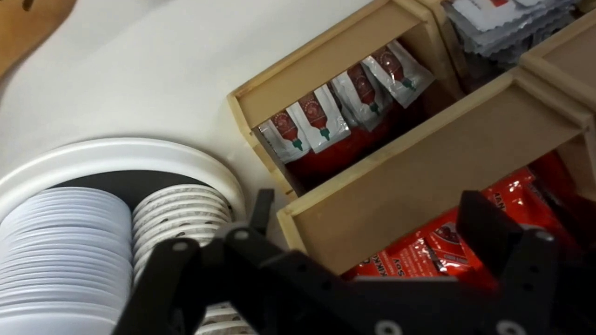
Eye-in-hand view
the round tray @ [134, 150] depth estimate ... 11 inches
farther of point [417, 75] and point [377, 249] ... point [417, 75]
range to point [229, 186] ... 13 inches
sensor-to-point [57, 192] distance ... 10 inches
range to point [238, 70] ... 11 inches
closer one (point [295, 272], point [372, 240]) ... point [295, 272]
